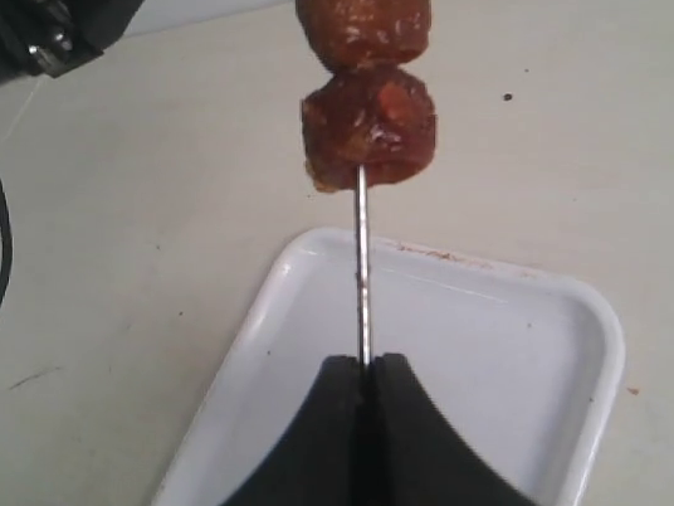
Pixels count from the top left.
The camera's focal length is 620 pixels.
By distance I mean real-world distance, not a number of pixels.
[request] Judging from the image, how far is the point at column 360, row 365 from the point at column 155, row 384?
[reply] Approximately 30.0 cm
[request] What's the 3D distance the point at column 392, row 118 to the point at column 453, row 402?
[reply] Approximately 18.3 cm
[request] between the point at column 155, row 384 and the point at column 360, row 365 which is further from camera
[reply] The point at column 155, row 384
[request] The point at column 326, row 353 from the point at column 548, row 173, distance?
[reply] Approximately 13.8 cm
